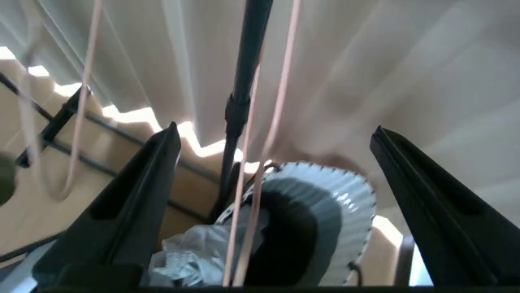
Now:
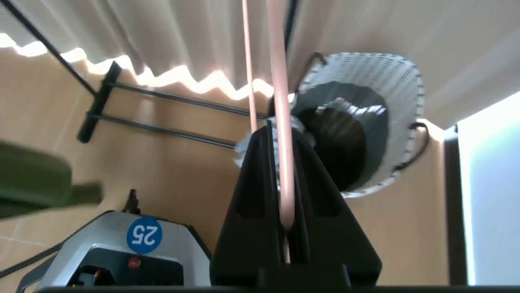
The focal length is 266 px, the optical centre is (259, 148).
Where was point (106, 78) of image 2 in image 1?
[68, 103]
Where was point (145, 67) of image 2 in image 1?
[110, 102]
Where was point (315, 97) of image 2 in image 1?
[274, 183]
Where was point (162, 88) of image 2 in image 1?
[127, 125]
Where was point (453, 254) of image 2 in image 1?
out of view
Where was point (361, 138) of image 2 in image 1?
[313, 236]
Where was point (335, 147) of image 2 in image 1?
[287, 231]
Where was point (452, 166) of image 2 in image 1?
[401, 276]
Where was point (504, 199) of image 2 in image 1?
out of view
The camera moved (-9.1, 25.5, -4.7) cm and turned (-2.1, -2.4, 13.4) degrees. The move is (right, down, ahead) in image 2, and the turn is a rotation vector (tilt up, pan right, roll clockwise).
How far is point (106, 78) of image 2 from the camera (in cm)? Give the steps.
Match in image 1: (68, 103)
Lens distortion: small
Corrected for the turn = (68, 103) rotated by (2.1, 2.4, -13.4) degrees = (78, 138)
Disparity in y = 138 - 78 = 60 px
Pixels from centre = 138 - 148 = -10 px
Depth = (focal length × move down - pixels from centre × move ahead) / disparity = (266 × 25.5 - (-10) × (-4.7)) / 60 = (6783 - 47) / 60 = 6736 / 60 = 112.3 cm
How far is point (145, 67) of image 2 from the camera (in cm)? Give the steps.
Match in image 1: (110, 102)
Lens distortion: small
Corrected for the turn = (110, 102) rotated by (2.1, 2.4, -13.4) degrees = (116, 127)
Disparity in y = 127 - 67 = 60 px
Pixels from centre = 127 - 148 = -21 px
Depth = (focal length × move down - pixels from centre × move ahead) / disparity = (266 × 25.5 - (-21) × (-4.7)) / 60 = (6783 - 98.7) / 60 = 6684.3 / 60 = 111.4 cm
